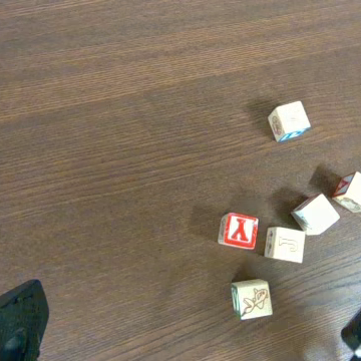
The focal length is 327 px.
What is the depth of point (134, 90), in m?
0.359
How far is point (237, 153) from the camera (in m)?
0.361
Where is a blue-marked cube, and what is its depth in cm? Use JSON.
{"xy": [288, 120], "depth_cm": 34.3}
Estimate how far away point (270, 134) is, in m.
0.371
